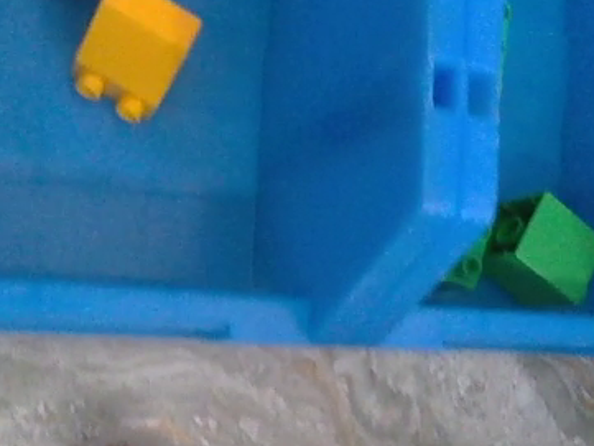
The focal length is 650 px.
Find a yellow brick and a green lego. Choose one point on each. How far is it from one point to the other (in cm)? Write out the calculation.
Yellow brick: pixel (137, 43), depth ≈ 21.6 cm
Green lego: pixel (543, 257), depth ≈ 26.2 cm
Offset across the image ≈ 17.3 cm
Depth offset = 26.2 - 21.6 = 4.6 cm
Straight-line distance = √(offset across the image² + depth offset²) = √(17.3² + 4.6²) = 17.9 cm
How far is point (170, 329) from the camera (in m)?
0.20
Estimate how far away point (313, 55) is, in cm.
21.6
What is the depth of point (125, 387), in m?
0.24
